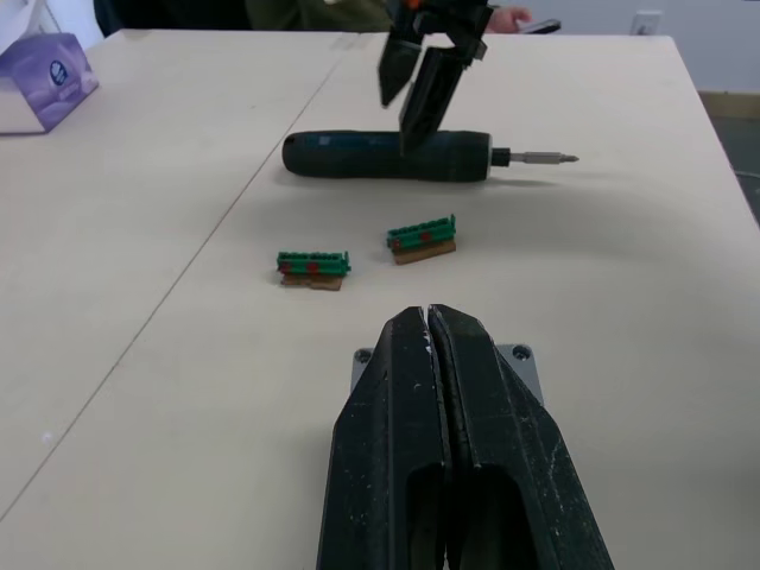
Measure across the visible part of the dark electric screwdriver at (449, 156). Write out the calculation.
Physical size: about 21.6 cm
Endpoints: (283, 156), (572, 156)
Size in pixels = 572 - 283 = 289 px
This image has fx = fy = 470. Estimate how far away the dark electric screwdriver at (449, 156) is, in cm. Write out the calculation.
Depth = focal length * physical size / size in pixels = 470 * 21.6 / 289 = 35.1 cm
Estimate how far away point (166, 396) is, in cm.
24.6
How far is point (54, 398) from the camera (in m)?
0.247
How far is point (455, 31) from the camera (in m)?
0.247
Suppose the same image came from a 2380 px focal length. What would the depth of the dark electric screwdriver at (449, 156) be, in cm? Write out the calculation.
Depth = focal length * physical size / size in pixels = 2380 * 21.6 / 289 = 177.9 cm
